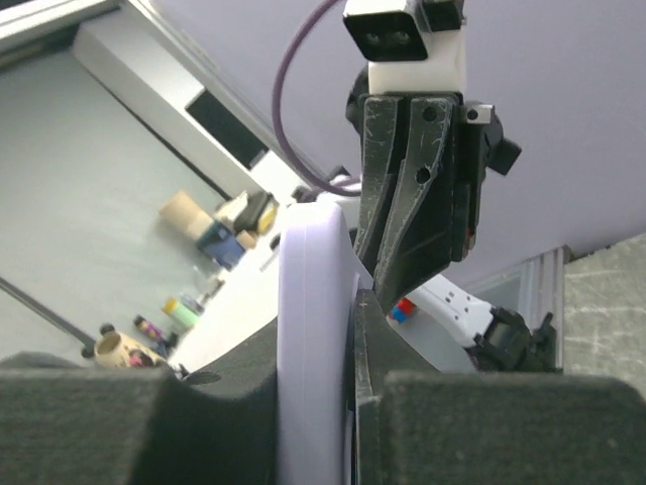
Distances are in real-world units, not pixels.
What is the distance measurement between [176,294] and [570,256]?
2653 mm

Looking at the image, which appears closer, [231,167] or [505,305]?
[505,305]

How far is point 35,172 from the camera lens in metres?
2.780

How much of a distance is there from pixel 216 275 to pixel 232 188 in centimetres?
74.8

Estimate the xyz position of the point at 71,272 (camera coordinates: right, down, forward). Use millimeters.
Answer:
(-1482, 176, 2673)

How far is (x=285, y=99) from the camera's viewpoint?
2.783ft

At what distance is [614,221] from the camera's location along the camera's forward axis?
74.5 centimetres

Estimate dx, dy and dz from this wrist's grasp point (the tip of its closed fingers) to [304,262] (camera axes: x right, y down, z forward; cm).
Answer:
(-0.8, -1.4, -5.7)

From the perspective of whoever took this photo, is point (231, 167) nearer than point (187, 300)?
No

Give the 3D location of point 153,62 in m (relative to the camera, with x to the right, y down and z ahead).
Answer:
(-1.239, -1.325, 3.286)

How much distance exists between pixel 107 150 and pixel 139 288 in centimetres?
102.6

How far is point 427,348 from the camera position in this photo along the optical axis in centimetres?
94.7

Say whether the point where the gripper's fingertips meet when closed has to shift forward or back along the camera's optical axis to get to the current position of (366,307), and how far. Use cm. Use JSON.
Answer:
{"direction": "back", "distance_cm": 3.0}

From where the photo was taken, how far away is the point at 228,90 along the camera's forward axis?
0.869 m

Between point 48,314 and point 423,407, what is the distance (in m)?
2.941

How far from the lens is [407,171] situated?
23.5 cm

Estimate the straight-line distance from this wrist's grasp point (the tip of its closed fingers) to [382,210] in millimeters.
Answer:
100

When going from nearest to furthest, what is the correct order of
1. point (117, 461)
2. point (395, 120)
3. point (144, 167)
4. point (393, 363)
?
point (117, 461) < point (393, 363) < point (395, 120) < point (144, 167)

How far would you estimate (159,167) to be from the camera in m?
3.350

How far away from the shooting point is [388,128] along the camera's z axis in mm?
243

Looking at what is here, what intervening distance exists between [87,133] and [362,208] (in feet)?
11.047

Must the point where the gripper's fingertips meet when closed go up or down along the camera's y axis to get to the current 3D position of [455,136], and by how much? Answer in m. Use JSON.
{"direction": "up", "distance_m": 0.077}

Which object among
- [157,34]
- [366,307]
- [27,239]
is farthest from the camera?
[27,239]

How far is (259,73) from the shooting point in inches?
32.85

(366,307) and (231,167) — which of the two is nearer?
(366,307)

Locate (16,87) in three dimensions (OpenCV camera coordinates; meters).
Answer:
(-1.963, -0.995, 2.918)

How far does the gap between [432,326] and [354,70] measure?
0.577 meters
